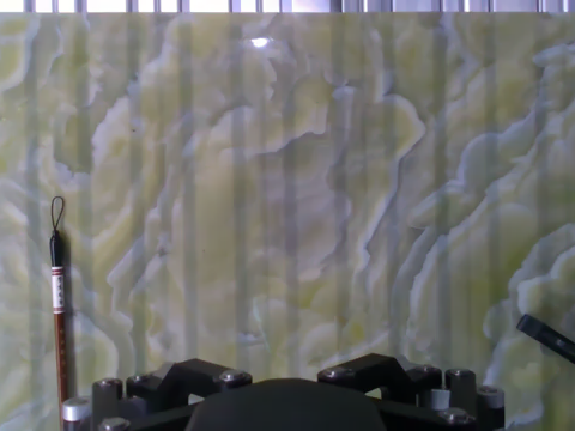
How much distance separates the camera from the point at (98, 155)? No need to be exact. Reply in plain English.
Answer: About 0.43 m.
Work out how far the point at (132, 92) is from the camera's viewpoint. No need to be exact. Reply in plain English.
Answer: Roughly 0.43 m.
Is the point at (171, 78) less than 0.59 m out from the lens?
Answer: yes
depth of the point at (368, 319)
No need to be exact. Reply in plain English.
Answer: Estimated at 0.43 m.
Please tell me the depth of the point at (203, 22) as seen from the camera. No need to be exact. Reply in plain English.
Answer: 0.43 m from the camera.
